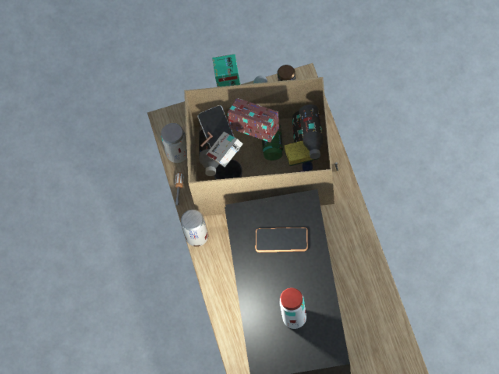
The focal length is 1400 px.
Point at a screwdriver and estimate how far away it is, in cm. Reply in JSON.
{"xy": [178, 185], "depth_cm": 410.5}
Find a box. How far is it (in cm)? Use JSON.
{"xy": [253, 119], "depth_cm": 393.6}
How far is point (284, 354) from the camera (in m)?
3.69
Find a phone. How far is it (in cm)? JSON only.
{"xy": [281, 239], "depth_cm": 383.0}
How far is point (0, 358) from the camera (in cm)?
494.3
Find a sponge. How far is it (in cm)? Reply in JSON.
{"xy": [297, 153], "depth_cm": 399.2}
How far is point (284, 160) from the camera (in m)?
4.13
